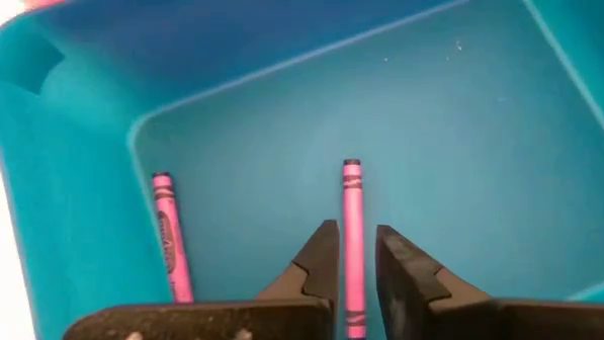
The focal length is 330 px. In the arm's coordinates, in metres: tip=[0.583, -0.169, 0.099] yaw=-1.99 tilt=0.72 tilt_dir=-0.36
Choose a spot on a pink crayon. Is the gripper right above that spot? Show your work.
Pink crayon: pixel (352, 218)
Spot straight below the gripper: (354, 258)
Error right in the image ≈ -0.001 m
Error up in the image ≈ 0.019 m
Image right, in the arm's axes = (cos(yaw), sin(yaw)) = (cos(-1.99), sin(-1.99)) = (-0.407, -0.913)
Image up, in the arm's axes = (-sin(yaw), cos(yaw)) = (0.913, -0.407)
Move = error right × image right + error up × image up = -0.001 × (-0.407, -0.913) + 0.019 × (0.913, -0.407) = (0.018, -0.007) m
New position = tip + move = (0.583, -0.169) + (0.018, -0.007) = (0.601, -0.176) m
Length of the move = √(0.018² + (-0.007)²) = 0.019 m
Lined up (within 0.02 m)? 0.019 < 0.02, so yes
